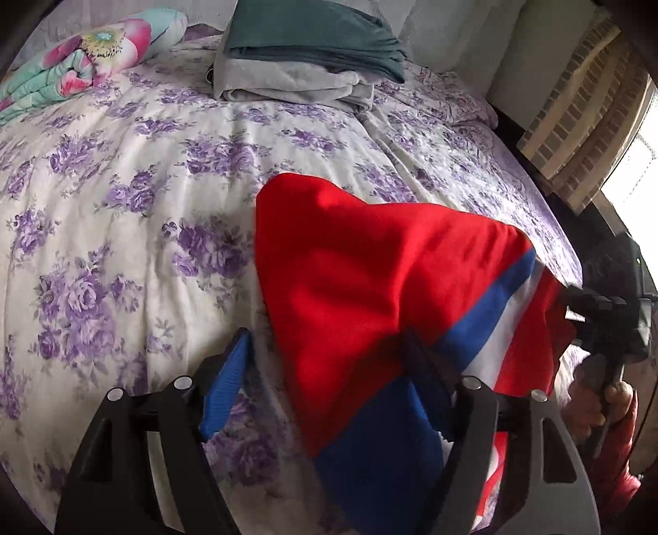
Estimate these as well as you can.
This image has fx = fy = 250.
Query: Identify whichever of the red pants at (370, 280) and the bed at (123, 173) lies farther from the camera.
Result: The bed
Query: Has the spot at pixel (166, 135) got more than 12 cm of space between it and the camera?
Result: Yes
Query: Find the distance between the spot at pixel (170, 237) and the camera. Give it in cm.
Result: 12.1 cm
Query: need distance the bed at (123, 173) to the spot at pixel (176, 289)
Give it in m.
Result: 0.114 m
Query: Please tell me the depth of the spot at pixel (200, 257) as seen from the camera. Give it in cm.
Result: 12.2 cm
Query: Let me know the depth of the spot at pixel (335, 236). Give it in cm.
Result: 11.3 cm
